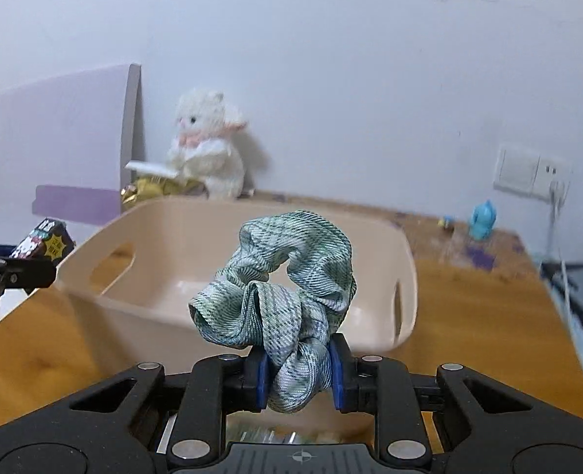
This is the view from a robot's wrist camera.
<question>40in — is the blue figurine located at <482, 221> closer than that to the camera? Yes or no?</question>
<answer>yes</answer>
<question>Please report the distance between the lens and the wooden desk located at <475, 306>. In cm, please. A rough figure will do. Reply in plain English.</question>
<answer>In this image, the depth of the wooden desk located at <475, 306> is roughly 44cm.</answer>
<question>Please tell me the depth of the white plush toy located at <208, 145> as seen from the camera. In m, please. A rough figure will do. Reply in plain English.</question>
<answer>The distance from the camera to the white plush toy located at <208, 145> is 0.65m.</answer>
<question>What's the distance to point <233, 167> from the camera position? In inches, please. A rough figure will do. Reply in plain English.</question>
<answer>From the viewpoint of this photo, point <233, 167> is 27in away.</answer>
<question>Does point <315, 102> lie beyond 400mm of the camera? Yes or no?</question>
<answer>yes</answer>
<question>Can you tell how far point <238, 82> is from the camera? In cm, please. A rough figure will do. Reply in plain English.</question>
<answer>Point <238, 82> lies at roughly 70cm from the camera.</answer>
